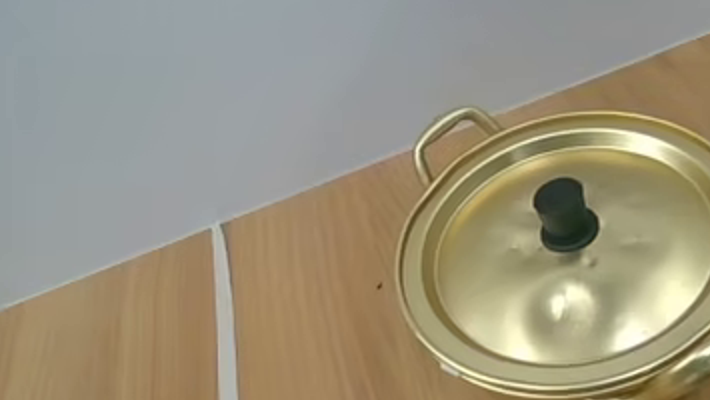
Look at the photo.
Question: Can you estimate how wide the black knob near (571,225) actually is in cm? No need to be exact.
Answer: 2

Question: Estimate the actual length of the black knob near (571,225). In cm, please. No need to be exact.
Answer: 3

